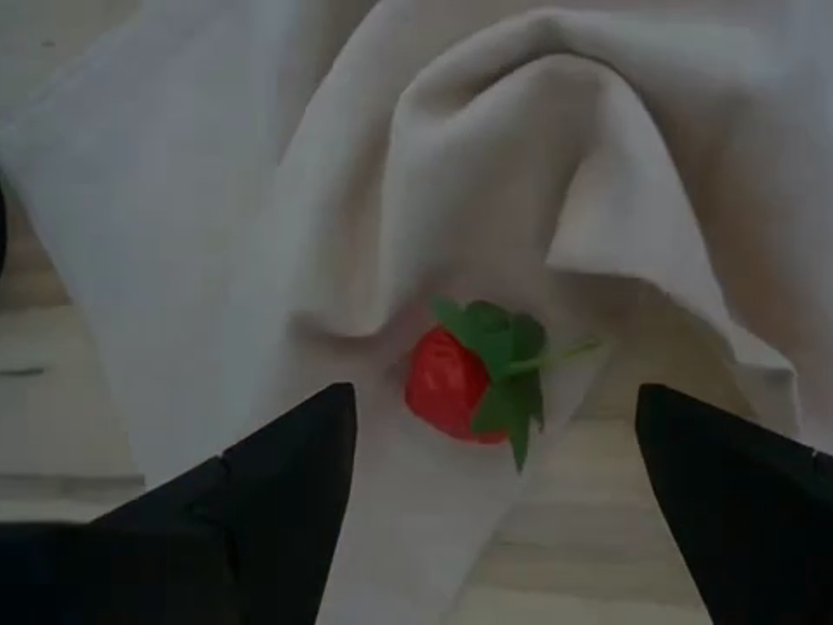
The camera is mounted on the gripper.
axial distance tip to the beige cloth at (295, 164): 0.04 meters
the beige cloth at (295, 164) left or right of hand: left
